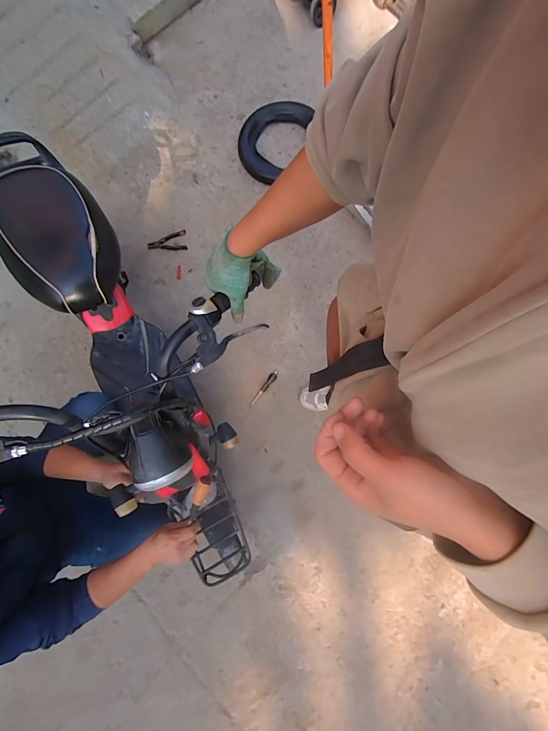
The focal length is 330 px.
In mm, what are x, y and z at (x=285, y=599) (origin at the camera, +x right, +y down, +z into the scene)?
(45, 890, 1242)

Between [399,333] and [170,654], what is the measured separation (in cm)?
153.2

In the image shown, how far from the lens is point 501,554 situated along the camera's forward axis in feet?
0.728

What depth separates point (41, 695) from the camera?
3.672 feet

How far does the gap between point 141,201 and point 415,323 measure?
68.64 inches

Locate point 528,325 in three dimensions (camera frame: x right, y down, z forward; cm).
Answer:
(10.9, -1.7, 14.0)

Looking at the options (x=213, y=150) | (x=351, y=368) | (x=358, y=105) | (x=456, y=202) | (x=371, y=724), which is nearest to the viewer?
(x=456, y=202)

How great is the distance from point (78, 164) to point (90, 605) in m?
1.761

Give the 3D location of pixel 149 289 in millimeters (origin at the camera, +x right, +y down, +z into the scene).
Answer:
(-562, -345, 1477)

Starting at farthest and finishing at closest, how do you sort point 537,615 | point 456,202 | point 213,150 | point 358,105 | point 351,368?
point 213,150 > point 351,368 > point 358,105 > point 537,615 > point 456,202

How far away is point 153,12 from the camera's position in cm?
164.9

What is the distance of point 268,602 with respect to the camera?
1.244 m

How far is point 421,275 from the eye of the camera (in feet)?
0.696

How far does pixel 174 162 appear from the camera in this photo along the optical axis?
166.5cm

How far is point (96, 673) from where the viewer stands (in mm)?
1154

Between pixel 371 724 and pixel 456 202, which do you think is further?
pixel 371 724

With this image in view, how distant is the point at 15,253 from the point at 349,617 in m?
1.579

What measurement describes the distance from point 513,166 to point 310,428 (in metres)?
1.303

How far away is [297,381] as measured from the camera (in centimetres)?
142.6

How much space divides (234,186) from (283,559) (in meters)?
1.695

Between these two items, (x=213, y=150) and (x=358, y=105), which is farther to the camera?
(x=213, y=150)

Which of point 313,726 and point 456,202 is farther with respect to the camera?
point 313,726

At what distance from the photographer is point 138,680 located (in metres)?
1.174
